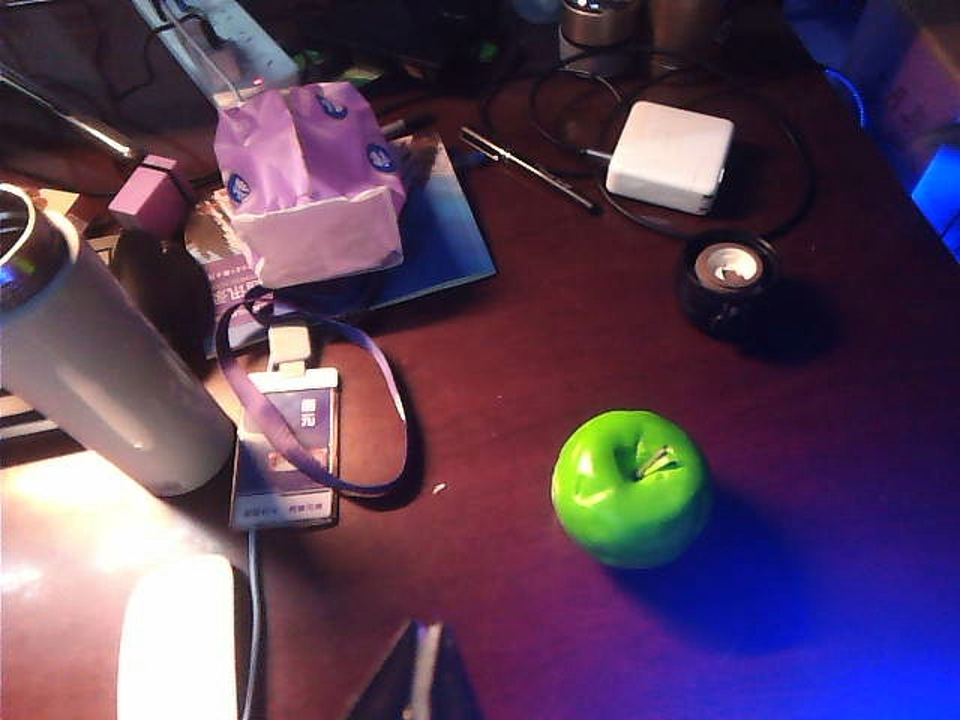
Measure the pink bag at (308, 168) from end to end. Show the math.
Actual span ≈ 13.8 cm
Endpoints: (292, 87), (331, 278)
Span in the image = √((331 - 292)² + (278 - 87)²) = 195 px
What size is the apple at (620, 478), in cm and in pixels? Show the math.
Actual span ≈ 7.8 cm
Endpoints: (570, 436), (693, 539)
Span in the image = √((693 - 570)² + (539 - 436)²) = 160 px
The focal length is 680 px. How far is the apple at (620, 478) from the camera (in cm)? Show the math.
Distance = focal length · actual span / span in the image = 680 · 7.8 / 160 = 33.1 cm
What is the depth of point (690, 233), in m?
0.50
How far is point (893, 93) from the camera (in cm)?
60.5
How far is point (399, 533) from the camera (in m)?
0.40
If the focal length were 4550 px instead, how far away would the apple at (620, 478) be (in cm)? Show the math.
Distance = focal length · actual span / span in the image = 4550 · 7.8 / 160 = 221.8 cm
